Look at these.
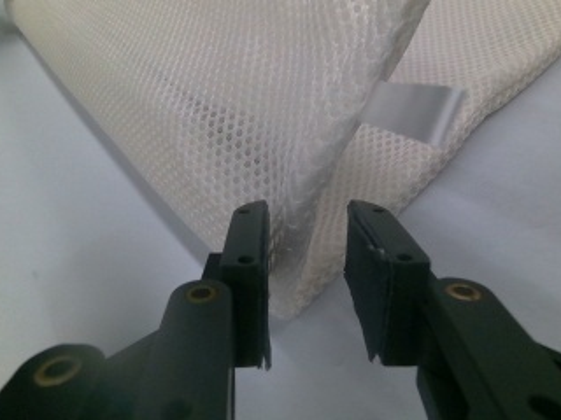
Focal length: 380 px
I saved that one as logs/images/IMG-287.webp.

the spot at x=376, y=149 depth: 16.5 cm
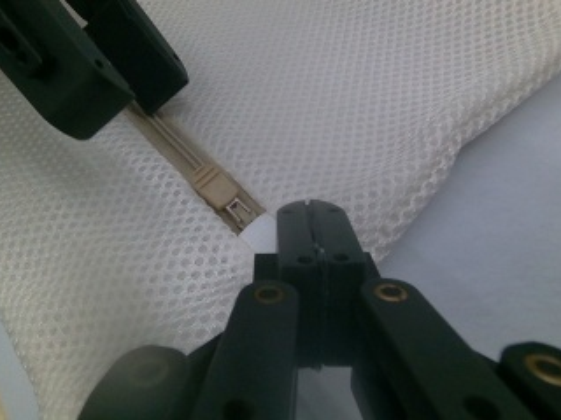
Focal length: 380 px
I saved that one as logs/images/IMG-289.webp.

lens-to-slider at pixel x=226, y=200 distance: 11.1 cm
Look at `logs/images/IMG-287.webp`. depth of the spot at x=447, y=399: 6.3 cm
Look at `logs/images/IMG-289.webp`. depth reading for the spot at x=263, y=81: 16.7 cm
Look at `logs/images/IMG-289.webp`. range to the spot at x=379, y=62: 16.4 cm
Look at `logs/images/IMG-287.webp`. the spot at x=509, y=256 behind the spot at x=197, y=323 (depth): 7.9 cm
